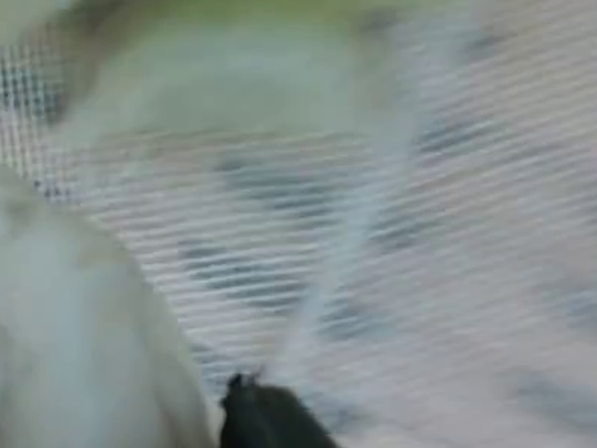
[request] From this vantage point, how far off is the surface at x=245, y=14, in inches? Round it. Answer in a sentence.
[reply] The surface at x=245, y=14 has a depth from the camera of 7in.
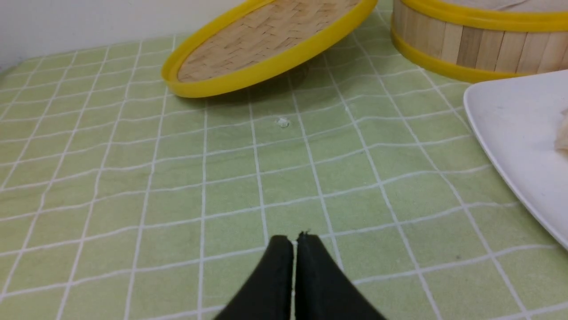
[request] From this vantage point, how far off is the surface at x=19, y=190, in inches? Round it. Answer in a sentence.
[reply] The surface at x=19, y=190 has a depth from the camera of 14in.
